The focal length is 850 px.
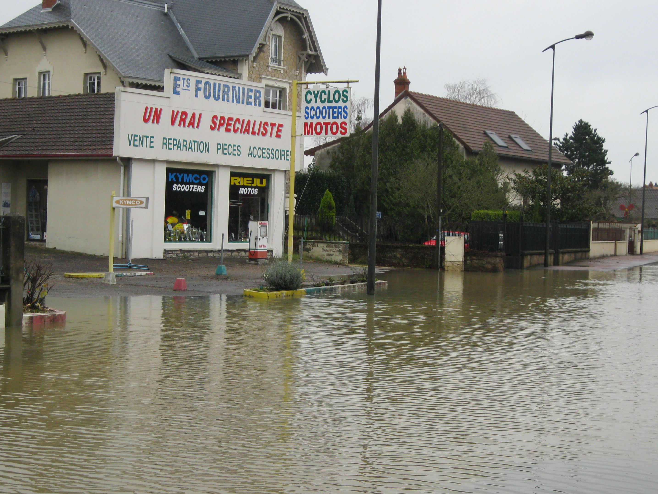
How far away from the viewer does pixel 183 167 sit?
28.6 metres

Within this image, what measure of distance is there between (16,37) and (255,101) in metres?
15.7

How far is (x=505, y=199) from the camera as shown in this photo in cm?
4082

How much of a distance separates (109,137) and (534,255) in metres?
21.0

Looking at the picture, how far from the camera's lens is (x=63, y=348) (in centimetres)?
1168

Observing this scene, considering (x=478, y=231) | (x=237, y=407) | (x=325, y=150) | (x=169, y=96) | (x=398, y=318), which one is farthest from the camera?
(x=325, y=150)

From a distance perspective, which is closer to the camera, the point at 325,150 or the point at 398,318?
the point at 398,318

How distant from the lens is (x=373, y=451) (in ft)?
22.8

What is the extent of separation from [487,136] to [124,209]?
103 ft

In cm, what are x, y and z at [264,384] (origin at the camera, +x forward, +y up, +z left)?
(958, -156, 73)

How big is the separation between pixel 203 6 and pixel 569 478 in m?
39.2

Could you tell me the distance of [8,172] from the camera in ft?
97.9

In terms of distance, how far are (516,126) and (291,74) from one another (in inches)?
874

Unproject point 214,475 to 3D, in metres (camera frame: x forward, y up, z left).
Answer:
(6.21, -1.67, 0.84)

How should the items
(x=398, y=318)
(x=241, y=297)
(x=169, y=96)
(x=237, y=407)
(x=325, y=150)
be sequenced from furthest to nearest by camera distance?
(x=325, y=150) > (x=169, y=96) > (x=241, y=297) > (x=398, y=318) > (x=237, y=407)

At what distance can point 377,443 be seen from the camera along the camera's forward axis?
23.6ft

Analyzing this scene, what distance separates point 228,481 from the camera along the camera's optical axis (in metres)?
6.06

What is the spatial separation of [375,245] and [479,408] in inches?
534

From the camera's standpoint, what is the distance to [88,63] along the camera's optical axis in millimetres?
37105

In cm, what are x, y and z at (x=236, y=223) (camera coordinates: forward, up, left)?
(3060, 84, 335)

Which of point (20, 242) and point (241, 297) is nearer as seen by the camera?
point (20, 242)

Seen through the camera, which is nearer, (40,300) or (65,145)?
(40,300)

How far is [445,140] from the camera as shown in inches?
1731
